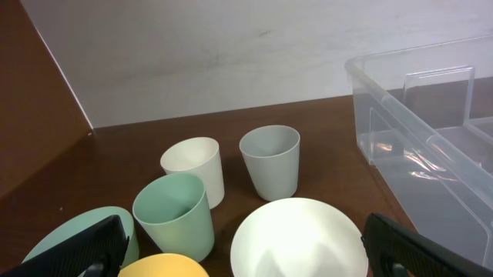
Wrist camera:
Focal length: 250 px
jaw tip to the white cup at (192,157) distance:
28.4 cm.
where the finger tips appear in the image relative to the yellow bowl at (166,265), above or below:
Above.
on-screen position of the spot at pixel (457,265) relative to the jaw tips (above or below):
Below.
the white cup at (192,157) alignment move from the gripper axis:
Left 8.0 cm, down 11.4 cm.
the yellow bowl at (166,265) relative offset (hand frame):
Left 7.7 cm, down 14.2 cm, forward 9.0 cm.
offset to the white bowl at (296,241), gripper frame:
Right 5.5 cm, down 15.1 cm, forward 12.8 cm.
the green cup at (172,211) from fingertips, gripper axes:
Left 9.2 cm, down 14.3 cm, forward 16.4 cm.
